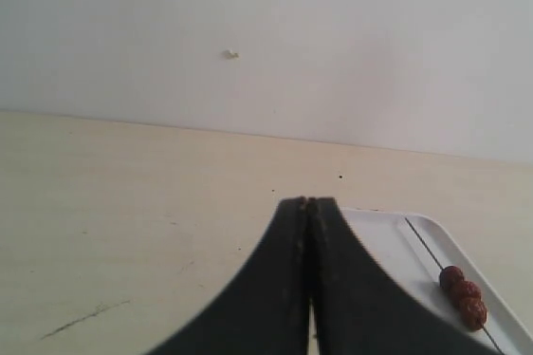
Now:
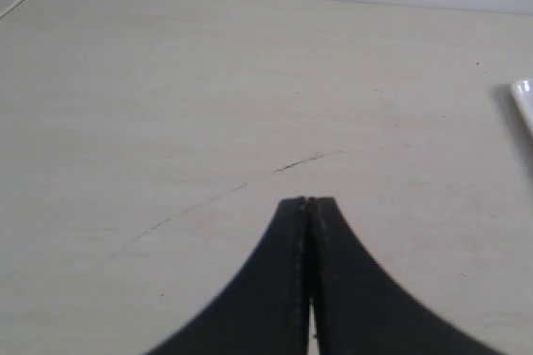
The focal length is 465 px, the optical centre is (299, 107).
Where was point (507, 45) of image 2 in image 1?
[300, 170]
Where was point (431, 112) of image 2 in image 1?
[228, 245]
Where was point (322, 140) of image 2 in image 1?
[107, 288]
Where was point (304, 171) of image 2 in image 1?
[80, 331]
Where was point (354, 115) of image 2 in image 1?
[147, 254]
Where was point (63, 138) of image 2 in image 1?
out of view
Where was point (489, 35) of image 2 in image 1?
[285, 161]
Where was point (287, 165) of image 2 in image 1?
[60, 326]
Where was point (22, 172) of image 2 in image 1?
out of view
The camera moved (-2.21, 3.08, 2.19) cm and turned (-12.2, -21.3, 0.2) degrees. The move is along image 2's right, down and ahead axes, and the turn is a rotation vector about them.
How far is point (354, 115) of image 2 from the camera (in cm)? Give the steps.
Match in image 1: (147, 254)
Lens distortion: small
Without the rotation = (147, 254) rotated by (12.2, 21.3, -0.2) degrees = (328, 145)
Parallax in y = 145 - 115 = 30 px
Pixels from centre = 145 - 107 = 38 px
Depth = (focal length * move down - pixels from centre * move ahead) / parallax = (465 * 3.08 - 38 * 2.19) / 30 = (1432.2 - 83.22) / 30 = 1348.98 / 30 = 45.0 cm
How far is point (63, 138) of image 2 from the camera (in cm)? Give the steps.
Match in image 1: out of view, so can't triangulate
Depth by eye ~ 39.8 cm
